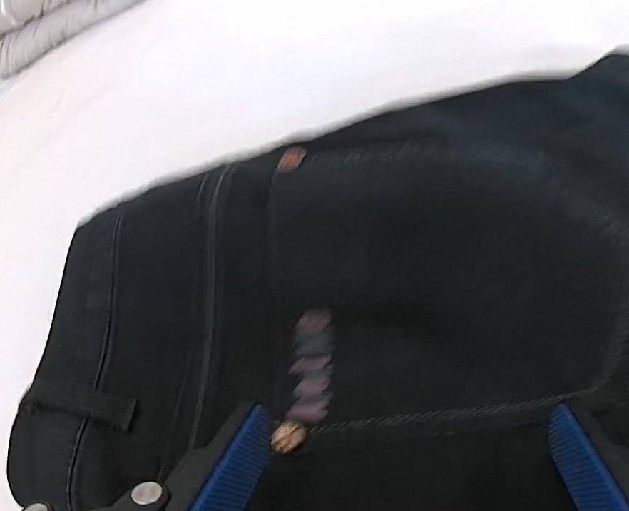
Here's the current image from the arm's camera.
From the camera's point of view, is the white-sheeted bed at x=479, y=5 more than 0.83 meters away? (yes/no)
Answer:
No.
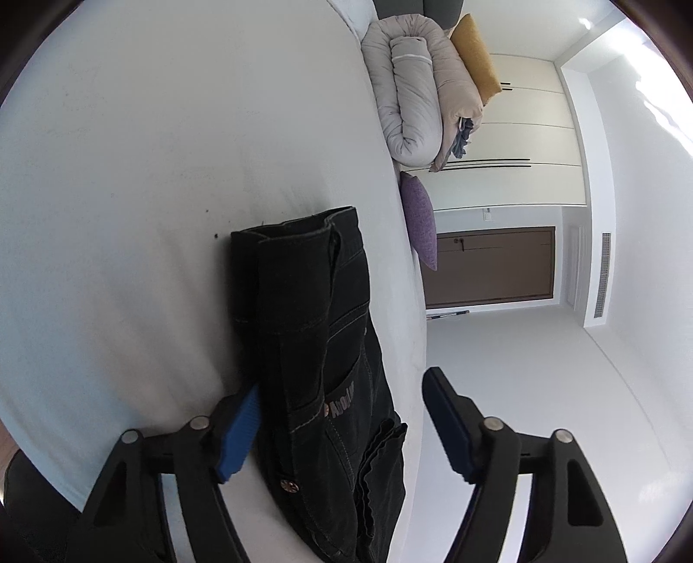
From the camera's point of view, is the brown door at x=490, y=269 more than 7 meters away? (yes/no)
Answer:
No.
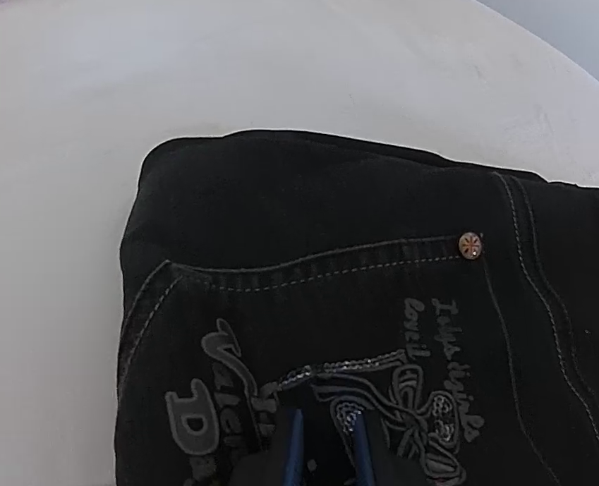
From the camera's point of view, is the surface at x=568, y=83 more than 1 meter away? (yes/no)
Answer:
No.
